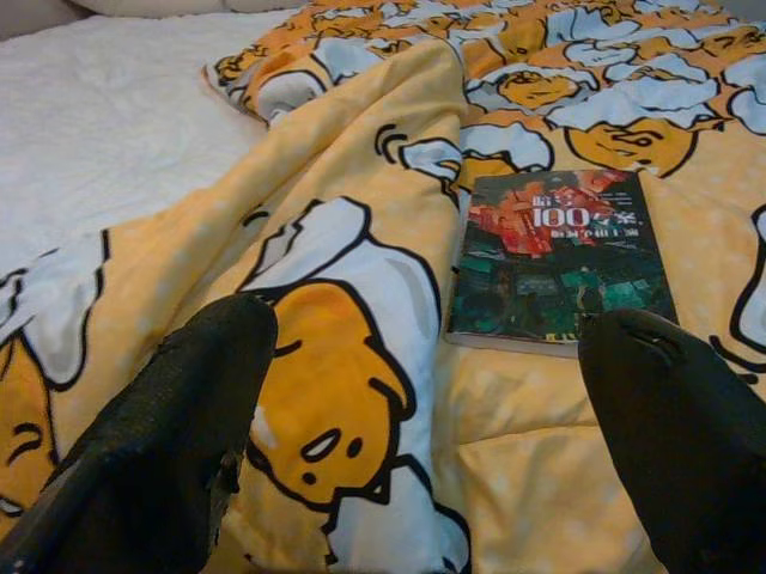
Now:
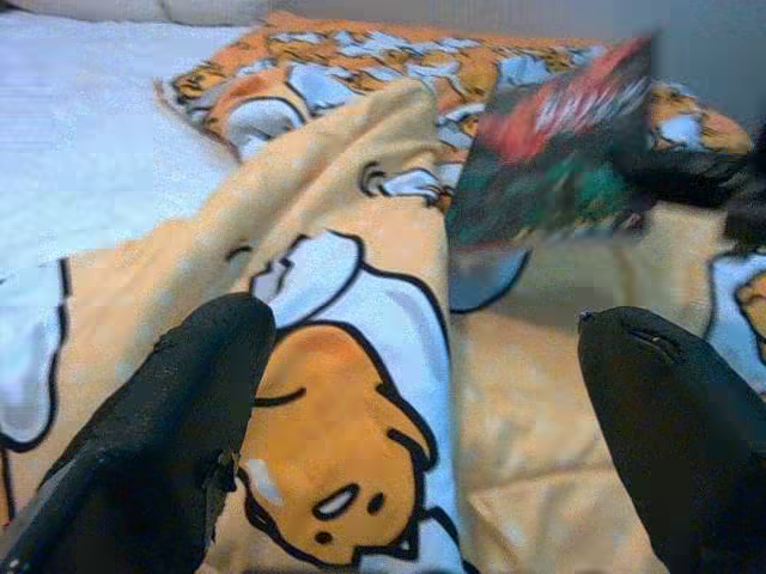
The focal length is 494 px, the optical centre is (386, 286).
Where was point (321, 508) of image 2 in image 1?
[308, 451]
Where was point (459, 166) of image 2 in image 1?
[487, 128]
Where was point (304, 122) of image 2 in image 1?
[325, 91]
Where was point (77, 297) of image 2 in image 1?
[114, 260]
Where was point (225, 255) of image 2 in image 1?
[242, 220]
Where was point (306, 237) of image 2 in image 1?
[320, 202]
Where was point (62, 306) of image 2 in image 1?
[101, 269]
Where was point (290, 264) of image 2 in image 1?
[301, 228]
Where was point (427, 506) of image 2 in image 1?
[400, 453]
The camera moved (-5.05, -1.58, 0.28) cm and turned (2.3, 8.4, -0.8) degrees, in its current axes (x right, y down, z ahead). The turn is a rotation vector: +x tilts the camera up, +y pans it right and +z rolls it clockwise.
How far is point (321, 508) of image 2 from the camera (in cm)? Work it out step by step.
In image 1: (308, 451)
Lens distortion: small
Without the rotation = (308, 451) rotated by (-2.3, -8.4, 0.8) degrees = (227, 478)
Parallax in x = 227 - 321 = -94 px
Pixels from centre = 227 - 386 = -159 px
Depth = (focal length * move right - pixels from centre * move ahead) / parallax = (494 * (-5.05) - (-159) * 0.28) / (-94) = (-2494.7 - (-44.52)) / (-94) = -2450.18 / (-94) = 26.1 cm
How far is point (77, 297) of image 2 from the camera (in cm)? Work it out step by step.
In image 1: (114, 260)
Lens distortion: small
Without the rotation = (114, 260) rotated by (-2.3, -8.4, 0.8) degrees = (11, 274)
Parallax in x = 11 - 77 = -66 px
Pixels from centre = 11 - 386 = -375 px
Depth = (focal length * move right - pixels from centre * move ahead) / parallax = (494 * (-5.05) - (-375) * 0.28) / (-66) = (-2494.7 - (-105)) / (-66) = -2389.7 / (-66) = 36.2 cm
